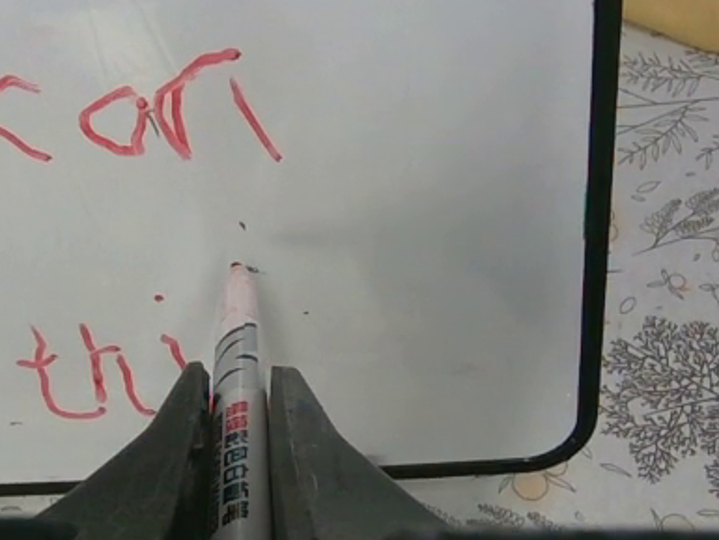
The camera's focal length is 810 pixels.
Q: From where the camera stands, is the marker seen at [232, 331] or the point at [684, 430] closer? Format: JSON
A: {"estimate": "marker seen at [232, 331]"}
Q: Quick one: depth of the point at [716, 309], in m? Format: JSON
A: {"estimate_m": 0.302}
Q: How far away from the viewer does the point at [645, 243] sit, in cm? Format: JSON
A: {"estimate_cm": 31.5}
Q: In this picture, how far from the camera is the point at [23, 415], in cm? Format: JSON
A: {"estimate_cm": 24.9}
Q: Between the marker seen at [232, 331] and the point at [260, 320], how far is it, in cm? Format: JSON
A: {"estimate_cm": 6.9}
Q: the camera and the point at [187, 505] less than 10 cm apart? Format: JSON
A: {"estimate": true}
